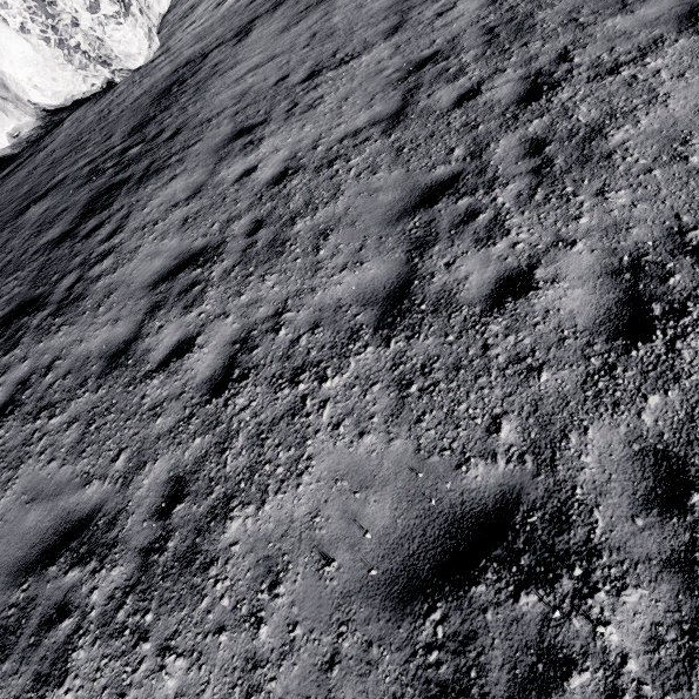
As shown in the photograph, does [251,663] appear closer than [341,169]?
Yes

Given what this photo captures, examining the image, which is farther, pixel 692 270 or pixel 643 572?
pixel 692 270

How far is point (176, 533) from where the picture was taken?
11.5 ft

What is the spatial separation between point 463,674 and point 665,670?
1074mm

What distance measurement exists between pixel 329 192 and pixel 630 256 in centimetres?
410

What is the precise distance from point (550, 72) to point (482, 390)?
5336 millimetres

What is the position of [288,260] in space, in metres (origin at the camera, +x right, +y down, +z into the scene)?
(-0.85, -1.24, 5.26)

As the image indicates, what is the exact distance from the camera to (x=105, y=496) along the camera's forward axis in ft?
13.4

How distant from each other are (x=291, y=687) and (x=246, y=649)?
0.45 metres

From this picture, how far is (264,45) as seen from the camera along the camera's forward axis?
38.9ft

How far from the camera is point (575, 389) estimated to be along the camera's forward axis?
2936mm

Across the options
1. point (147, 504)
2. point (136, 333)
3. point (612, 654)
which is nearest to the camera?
point (612, 654)

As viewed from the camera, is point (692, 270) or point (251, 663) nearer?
point (251, 663)

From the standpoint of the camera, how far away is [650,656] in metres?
2.02

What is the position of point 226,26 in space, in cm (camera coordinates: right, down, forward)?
(-486, -1274, 1507)

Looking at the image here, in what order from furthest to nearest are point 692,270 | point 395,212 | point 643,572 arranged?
point 395,212 → point 692,270 → point 643,572

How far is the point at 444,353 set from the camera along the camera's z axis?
355 cm

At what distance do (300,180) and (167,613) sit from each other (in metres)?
6.07

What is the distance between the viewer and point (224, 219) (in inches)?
261

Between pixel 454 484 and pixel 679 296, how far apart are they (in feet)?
7.92

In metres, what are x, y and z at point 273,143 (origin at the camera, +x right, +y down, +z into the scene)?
(-1.53, -4.14, 7.65)

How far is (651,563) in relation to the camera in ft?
7.28

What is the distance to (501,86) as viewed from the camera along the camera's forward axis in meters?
5.81
